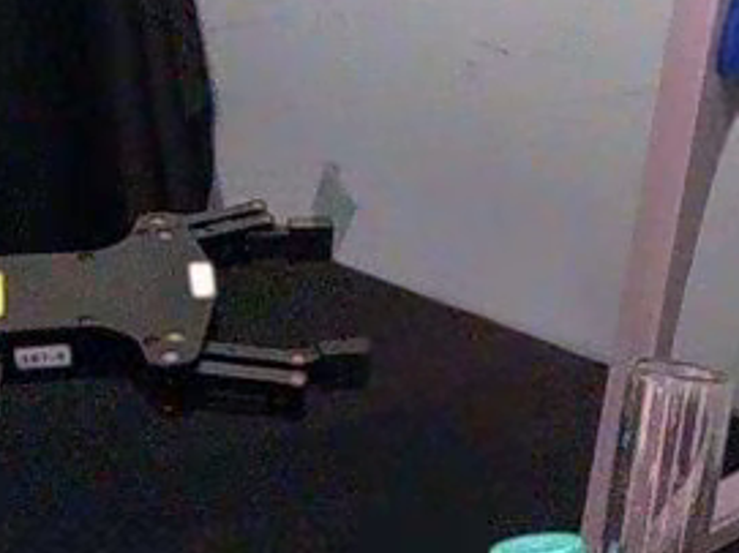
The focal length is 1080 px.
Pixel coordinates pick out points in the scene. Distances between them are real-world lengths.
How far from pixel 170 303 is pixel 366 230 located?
471mm

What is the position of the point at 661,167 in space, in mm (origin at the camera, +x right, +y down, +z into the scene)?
(110, -41, 394)

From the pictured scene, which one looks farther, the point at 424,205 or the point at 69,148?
the point at 69,148

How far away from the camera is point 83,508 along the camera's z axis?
0.54m

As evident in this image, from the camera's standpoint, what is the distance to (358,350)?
38.8 centimetres

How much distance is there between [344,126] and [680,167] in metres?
0.49

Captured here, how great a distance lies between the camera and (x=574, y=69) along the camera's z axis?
625 millimetres

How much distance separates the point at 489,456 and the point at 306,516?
10.1 centimetres

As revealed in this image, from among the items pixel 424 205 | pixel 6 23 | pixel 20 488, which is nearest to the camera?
pixel 20 488

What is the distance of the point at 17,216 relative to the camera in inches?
40.42

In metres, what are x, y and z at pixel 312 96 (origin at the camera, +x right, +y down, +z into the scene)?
(-0.044, -0.145, 0.888)

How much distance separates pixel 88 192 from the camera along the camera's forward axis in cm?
106.0

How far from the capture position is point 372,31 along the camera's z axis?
79.3cm

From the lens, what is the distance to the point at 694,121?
382mm

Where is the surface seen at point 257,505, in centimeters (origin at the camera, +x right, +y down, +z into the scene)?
(-5.2, 10.9, 52.1)

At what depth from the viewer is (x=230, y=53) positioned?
0.99 meters

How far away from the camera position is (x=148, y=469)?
56.7 cm

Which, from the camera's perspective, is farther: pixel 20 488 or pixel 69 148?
pixel 69 148

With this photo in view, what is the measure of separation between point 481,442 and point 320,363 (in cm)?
20.1

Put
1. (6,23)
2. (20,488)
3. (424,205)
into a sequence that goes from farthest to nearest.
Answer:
1. (6,23)
2. (424,205)
3. (20,488)

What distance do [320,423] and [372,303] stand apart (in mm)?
208

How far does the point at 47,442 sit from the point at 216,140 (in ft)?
1.64
